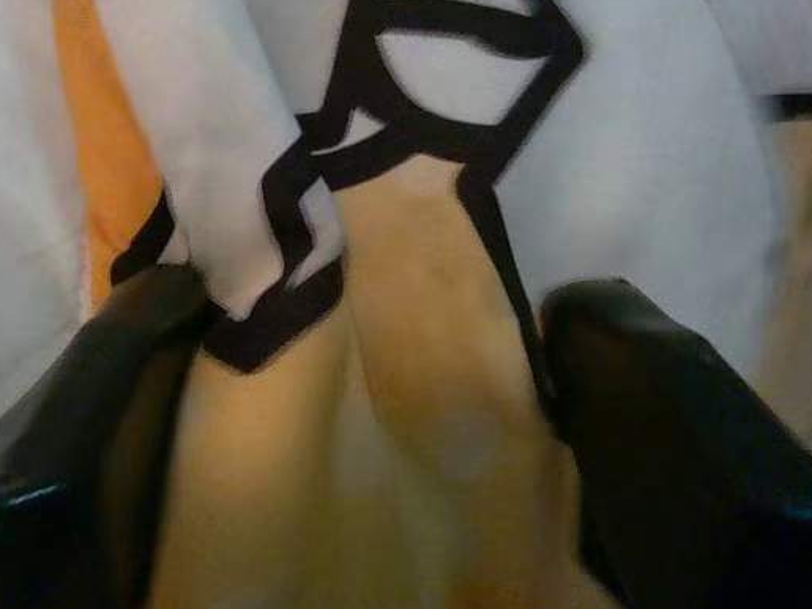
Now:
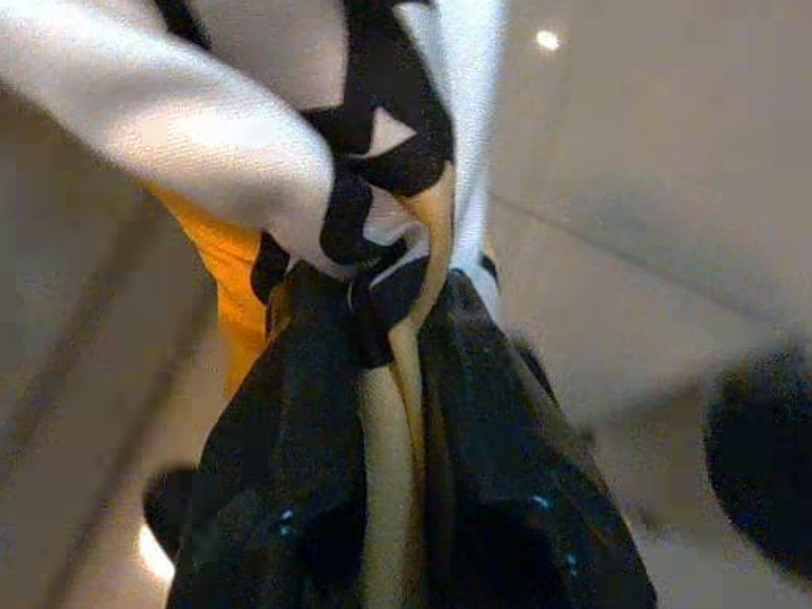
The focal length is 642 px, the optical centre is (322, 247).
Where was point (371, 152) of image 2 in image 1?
moved
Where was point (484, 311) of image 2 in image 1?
on the gripper
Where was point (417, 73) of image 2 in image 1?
moved
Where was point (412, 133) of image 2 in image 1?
moved
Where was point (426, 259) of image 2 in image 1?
moved
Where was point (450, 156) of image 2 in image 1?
moved
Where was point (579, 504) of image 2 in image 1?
on the gripper
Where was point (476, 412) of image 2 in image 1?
on the gripper
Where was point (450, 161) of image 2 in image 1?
moved
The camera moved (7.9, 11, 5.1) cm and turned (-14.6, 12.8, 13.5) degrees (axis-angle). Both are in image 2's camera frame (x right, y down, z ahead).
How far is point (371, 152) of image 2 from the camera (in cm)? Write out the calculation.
Match in image 1: it moved, so can't triangulate
Depth by eye ≈ 7.3 cm
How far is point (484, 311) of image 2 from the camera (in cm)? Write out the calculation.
Match in image 1: it moves with the camera, so can't triangulate
Depth by eye ≈ 7.5 cm
